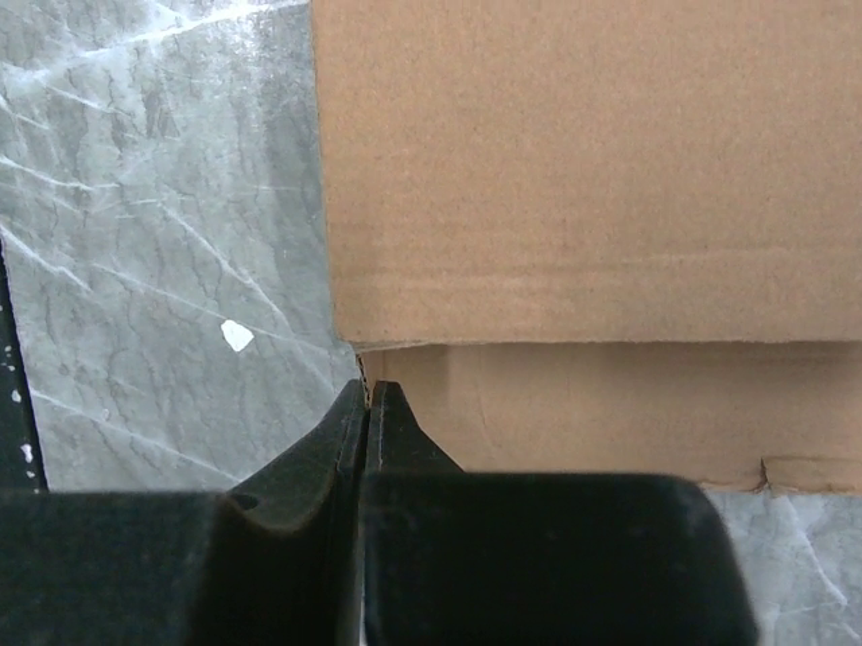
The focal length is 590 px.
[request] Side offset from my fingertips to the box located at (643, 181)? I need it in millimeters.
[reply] For the box located at (643, 181): 45 mm to the right.
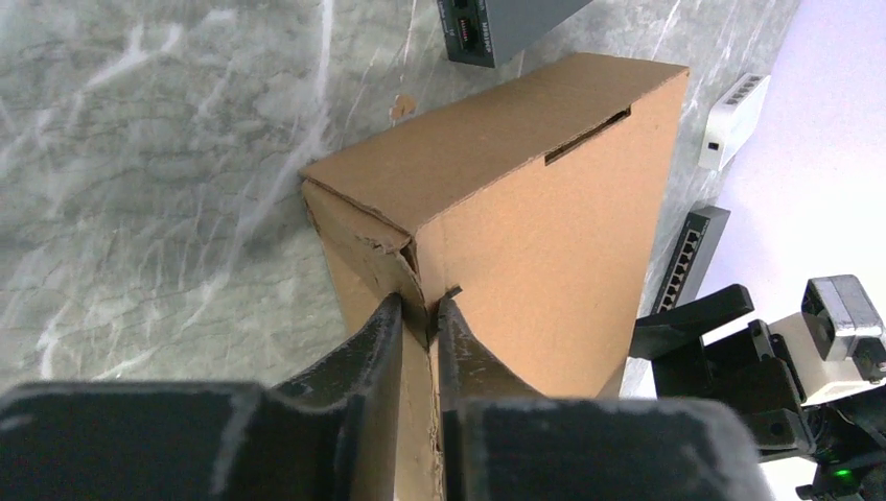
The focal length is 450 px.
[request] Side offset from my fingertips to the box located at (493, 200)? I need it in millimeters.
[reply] For the box located at (493, 200): 22 mm to the right.
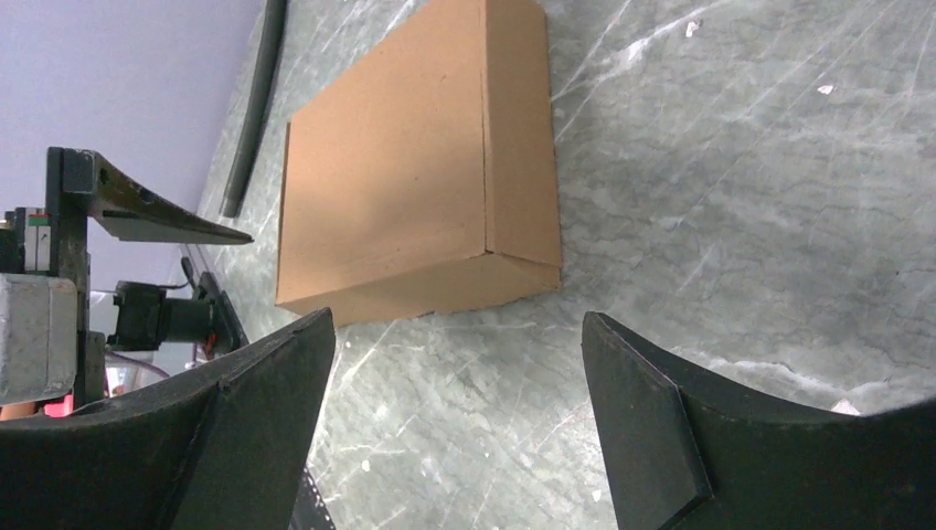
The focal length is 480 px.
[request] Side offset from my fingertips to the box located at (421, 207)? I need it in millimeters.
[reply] For the box located at (421, 207): 29 mm to the left.
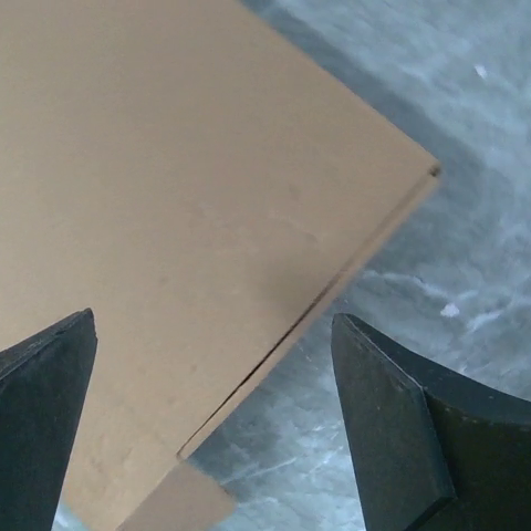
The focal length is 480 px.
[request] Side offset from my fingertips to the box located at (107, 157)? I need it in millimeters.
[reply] For the box located at (107, 157): 56 mm to the left.
